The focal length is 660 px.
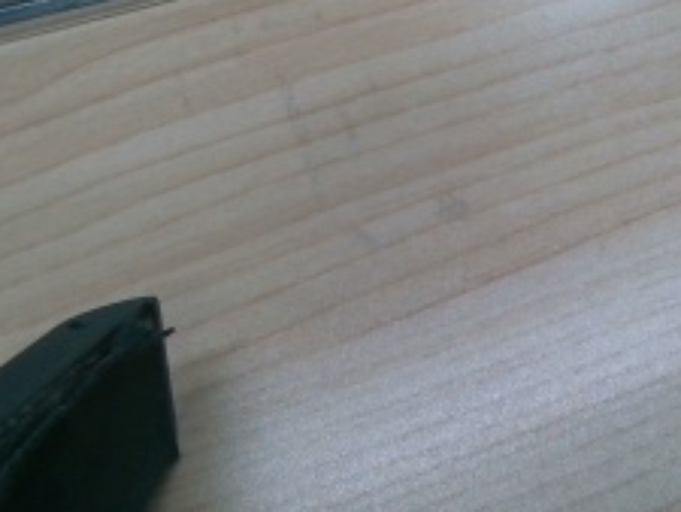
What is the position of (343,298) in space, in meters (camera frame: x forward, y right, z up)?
(0.107, 0.001, -0.007)

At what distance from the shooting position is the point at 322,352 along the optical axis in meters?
0.10

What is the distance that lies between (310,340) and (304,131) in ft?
0.14

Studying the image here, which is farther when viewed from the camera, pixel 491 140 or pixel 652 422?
pixel 491 140

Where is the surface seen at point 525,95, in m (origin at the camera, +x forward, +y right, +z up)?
(0.123, 0.035, 0.031)

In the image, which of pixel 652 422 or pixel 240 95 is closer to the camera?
pixel 652 422

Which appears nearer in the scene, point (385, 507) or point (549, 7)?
point (385, 507)

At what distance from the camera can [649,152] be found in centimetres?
11.4

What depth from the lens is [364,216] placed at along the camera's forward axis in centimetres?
11.4

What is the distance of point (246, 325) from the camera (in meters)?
0.11

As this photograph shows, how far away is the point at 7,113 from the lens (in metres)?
0.13

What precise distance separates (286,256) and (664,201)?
66 mm

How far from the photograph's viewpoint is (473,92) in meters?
0.12

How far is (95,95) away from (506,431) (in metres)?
0.10

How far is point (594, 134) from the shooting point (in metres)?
0.12

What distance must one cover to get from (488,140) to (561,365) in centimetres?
4.4

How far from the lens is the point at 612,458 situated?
90mm

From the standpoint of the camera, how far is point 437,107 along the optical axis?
0.12 meters

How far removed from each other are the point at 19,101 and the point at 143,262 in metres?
0.05

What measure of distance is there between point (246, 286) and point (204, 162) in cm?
2.7

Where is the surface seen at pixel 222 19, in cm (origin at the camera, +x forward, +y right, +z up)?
(14.0, -2.4, 4.8)
